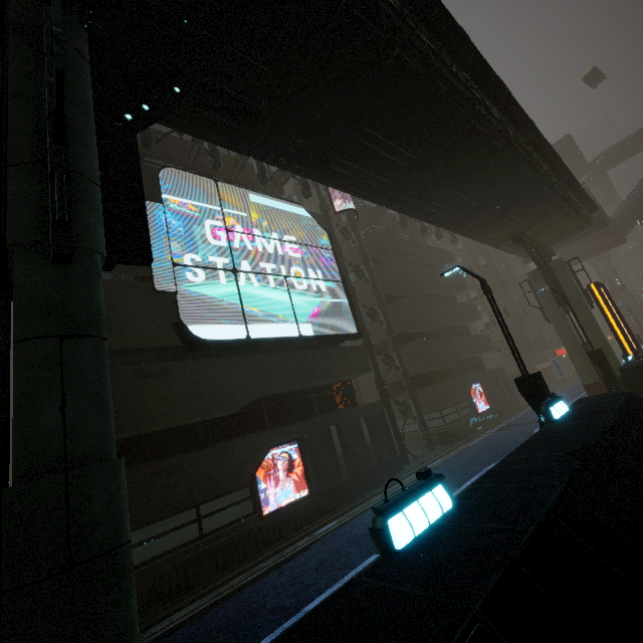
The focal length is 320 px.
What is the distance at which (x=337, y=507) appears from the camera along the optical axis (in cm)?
1249

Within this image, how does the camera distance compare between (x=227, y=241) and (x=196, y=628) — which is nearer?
(x=196, y=628)

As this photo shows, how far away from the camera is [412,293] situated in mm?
24922

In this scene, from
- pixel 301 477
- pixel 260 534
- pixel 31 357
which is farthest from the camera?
pixel 301 477

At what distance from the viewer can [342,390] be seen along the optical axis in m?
16.9

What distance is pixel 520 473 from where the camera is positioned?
4.40 metres

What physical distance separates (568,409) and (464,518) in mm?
5988

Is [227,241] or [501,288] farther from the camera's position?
[501,288]

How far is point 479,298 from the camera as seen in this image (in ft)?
117

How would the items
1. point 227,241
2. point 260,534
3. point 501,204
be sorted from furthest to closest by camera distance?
point 501,204, point 227,241, point 260,534

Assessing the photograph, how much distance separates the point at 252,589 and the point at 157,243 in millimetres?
11299

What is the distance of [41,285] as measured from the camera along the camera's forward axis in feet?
9.37

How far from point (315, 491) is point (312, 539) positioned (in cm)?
197

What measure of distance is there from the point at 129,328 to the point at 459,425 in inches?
737

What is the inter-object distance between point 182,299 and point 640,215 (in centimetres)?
4766

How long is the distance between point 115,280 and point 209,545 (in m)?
8.81

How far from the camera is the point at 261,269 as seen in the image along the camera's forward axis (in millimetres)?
14586

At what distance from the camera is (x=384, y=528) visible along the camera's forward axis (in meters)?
3.12

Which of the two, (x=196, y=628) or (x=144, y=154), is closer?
(x=196, y=628)

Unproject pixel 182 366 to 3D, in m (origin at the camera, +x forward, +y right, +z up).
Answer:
(11.00, -4.76, -1.53)

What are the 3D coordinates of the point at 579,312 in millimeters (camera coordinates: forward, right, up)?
(20406, 16357, 542)

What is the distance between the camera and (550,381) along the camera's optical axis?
3547 centimetres

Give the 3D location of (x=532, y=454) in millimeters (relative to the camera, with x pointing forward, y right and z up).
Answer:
(5121, 3369, -2120)
